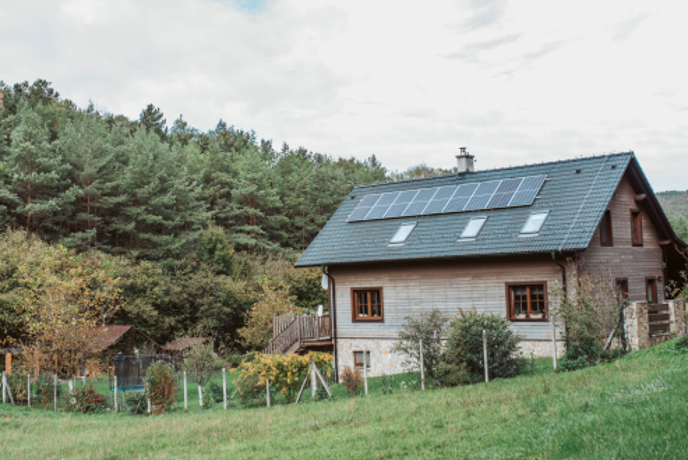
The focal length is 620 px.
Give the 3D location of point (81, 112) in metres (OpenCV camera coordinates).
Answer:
(-24.09, -10.83, 56.22)

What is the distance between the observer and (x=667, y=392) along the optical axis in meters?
8.60

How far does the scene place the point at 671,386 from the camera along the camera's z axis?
9.00 m

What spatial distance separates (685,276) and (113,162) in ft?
107

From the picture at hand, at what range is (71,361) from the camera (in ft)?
76.8

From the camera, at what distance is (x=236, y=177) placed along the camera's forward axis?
5277 cm

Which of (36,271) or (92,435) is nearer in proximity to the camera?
(92,435)

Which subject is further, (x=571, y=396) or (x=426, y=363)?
(x=426, y=363)

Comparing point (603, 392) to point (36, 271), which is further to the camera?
point (36, 271)

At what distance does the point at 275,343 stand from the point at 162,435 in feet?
40.6

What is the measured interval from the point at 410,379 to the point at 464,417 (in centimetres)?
810

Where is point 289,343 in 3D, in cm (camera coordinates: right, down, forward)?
(-219, 457, 2474)

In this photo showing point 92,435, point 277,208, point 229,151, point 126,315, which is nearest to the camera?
point 92,435

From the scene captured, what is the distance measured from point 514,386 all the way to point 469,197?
11.9 m

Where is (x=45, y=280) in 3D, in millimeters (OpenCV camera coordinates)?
(-12148, 2071, 24951)

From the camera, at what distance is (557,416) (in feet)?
28.3

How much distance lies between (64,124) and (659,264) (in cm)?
4024

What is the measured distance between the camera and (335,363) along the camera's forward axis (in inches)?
956

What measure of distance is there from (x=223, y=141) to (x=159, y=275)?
118ft

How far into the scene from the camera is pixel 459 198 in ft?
78.4

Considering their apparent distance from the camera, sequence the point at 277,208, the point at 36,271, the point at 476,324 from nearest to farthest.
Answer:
the point at 476,324 → the point at 36,271 → the point at 277,208

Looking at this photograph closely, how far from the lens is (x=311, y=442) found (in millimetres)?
9726

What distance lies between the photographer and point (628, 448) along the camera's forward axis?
5910mm
